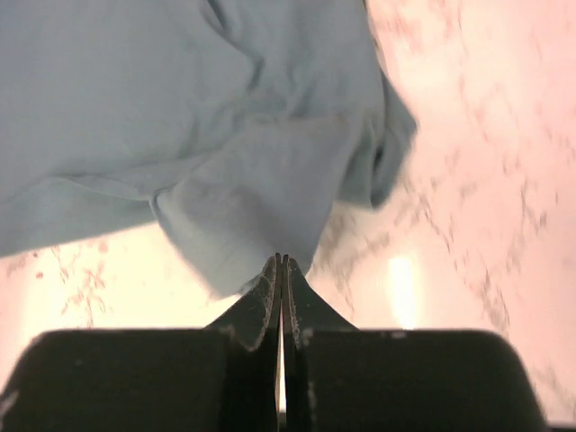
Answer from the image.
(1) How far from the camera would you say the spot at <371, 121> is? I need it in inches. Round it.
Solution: 13 in
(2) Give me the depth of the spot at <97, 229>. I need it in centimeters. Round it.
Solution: 40 cm
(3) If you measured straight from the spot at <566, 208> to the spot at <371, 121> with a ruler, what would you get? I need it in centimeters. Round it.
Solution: 19 cm
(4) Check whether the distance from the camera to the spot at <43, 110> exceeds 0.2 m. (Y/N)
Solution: Y
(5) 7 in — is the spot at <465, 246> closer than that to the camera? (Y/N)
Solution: N
